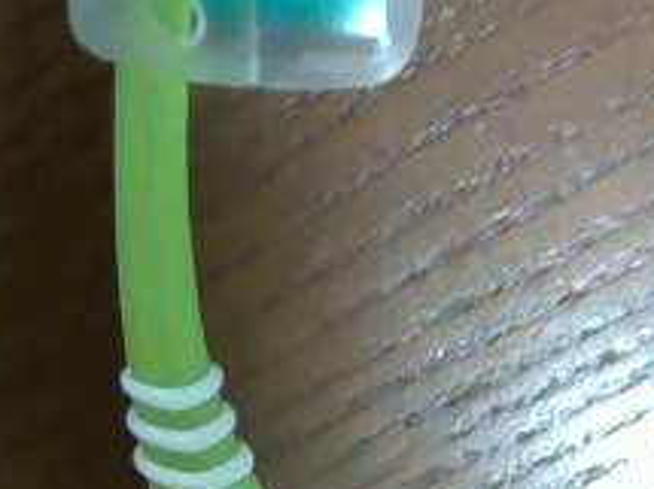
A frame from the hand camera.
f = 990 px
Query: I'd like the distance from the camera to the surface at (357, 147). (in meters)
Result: Roughly 0.083 m from the viewpoint.
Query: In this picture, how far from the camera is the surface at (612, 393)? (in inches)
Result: Close to 3.5 in.
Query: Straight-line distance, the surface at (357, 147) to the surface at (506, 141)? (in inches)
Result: About 0.5 in.
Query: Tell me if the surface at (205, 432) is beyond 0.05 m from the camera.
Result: yes
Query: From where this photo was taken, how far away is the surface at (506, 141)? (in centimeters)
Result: Roughly 8.4 cm.
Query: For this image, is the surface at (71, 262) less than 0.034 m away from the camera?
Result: no
